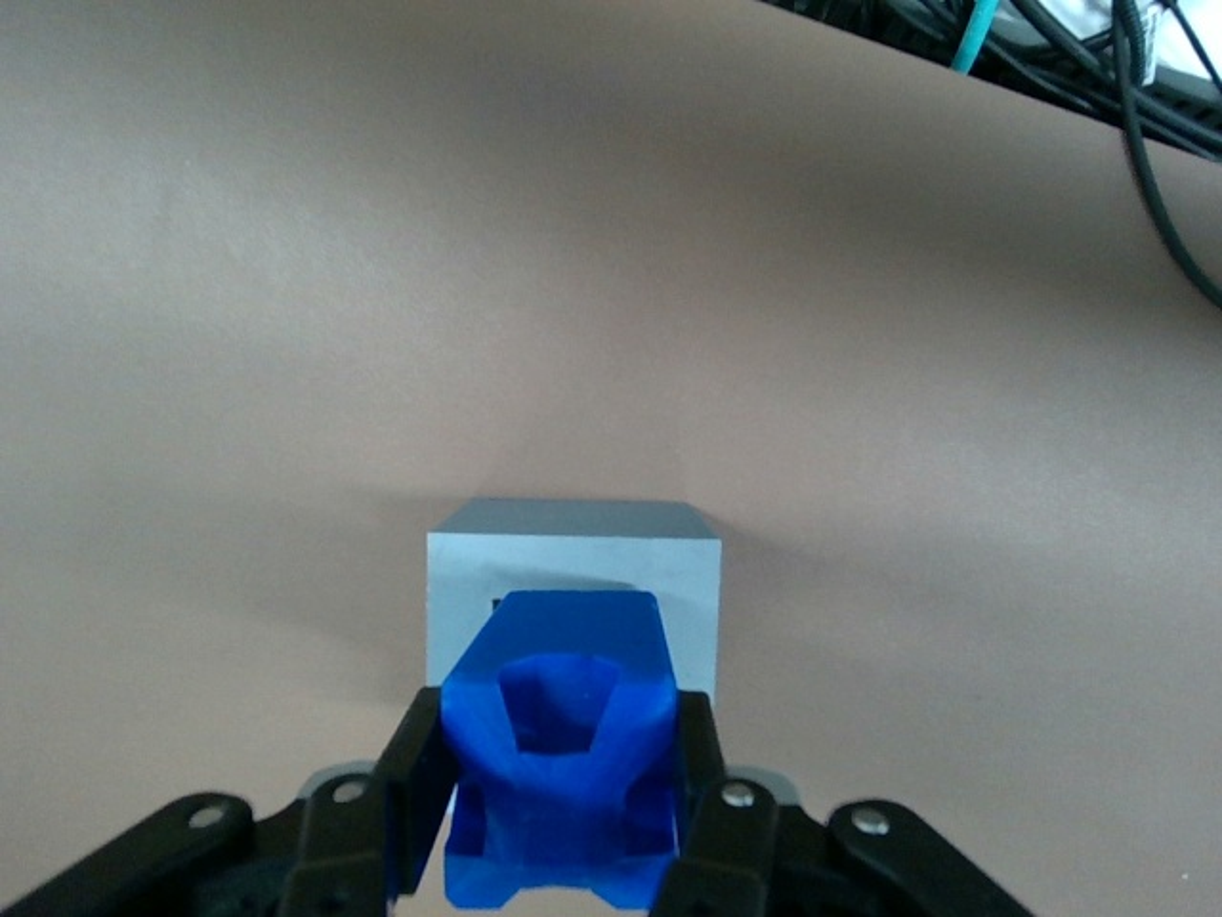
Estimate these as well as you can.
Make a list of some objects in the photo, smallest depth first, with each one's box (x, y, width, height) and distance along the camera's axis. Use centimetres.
1. light blue box: [426, 499, 296, 198]; 22.4 cm
2. black cable: [1111, 11, 111, 297]; 30.3 cm
3. black cable: [1022, 29, 89, 34]; 30.8 cm

